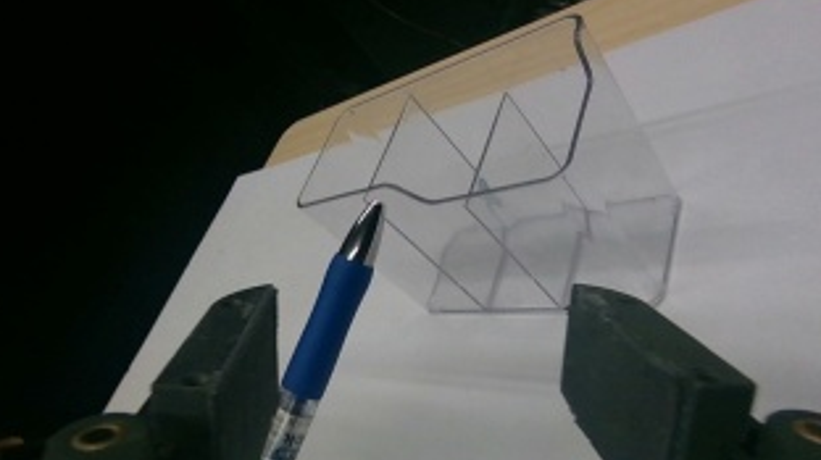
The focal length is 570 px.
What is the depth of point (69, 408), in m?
1.105
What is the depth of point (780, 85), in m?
0.242
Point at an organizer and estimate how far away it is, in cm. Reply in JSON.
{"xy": [446, 140], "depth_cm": 25.8}
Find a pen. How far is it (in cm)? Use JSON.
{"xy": [348, 272], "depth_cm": 14.5}
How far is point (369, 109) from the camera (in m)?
0.269
